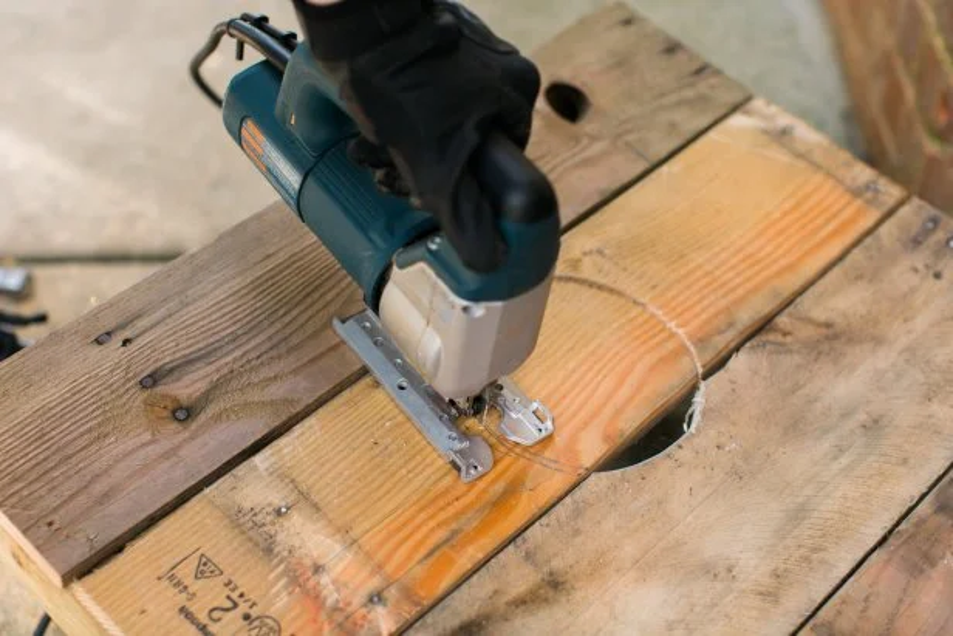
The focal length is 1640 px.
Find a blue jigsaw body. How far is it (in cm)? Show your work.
Position in the image: (353, 198)
Opposite edges: (223, 106), (548, 273)
Size in the image = sqrt((548 - 223)**2 + (273 - 106)**2) = 365 px
Real size ~ 17.3 cm
Distance = focal length * real size / size in the image = 1640 * 17.3 / 365 = 77.7 cm
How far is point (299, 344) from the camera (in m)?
0.855
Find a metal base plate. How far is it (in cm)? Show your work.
Position in the image: (437, 407)
Opposite edges: (334, 328), (531, 444)
Size in the image = sqrt((531 - 334)**2 + (444 - 328)**2) = 229 px
Real size ~ 11.5 cm
Distance = focal length * real size / size in the image = 1640 * 11.5 / 229 = 82.4 cm
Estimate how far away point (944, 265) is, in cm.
90.9
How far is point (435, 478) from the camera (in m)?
0.807
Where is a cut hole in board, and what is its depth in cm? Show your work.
Position in the image: (652, 440)
Opposite edges: (596, 471), (690, 407)
Size in the image = sqrt((690 - 596)**2 + (471 - 407)**2) = 114 px
Real size ~ 6.3 cm
Distance = focal length * real size / size in the image = 1640 * 6.3 / 114 = 90.6 cm
